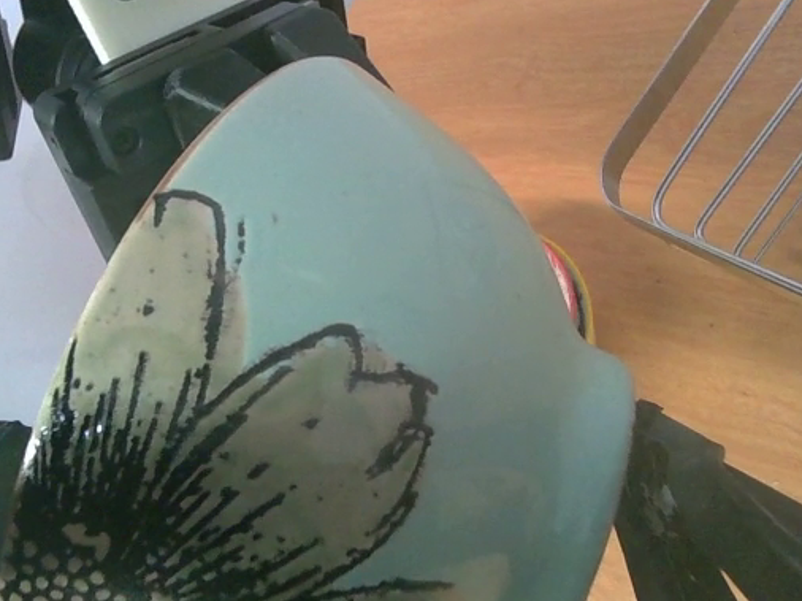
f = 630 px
**Question:** The dish rack at pixel [764, 179]: which way does the green flowered bowl at pixel [332, 408] have to move to get there, right or left?
**Answer:** right

**Question:** To place the dish rack at pixel [764, 179] at the green flowered bowl at pixel [332, 408], would a person move it down or up in the picture?
**Answer:** down

**Question:** If someone dragged the green flowered bowl at pixel [332, 408] to the dish rack at pixel [764, 179], would that drag bring the object closer to the camera or farther from it?
**Answer:** farther

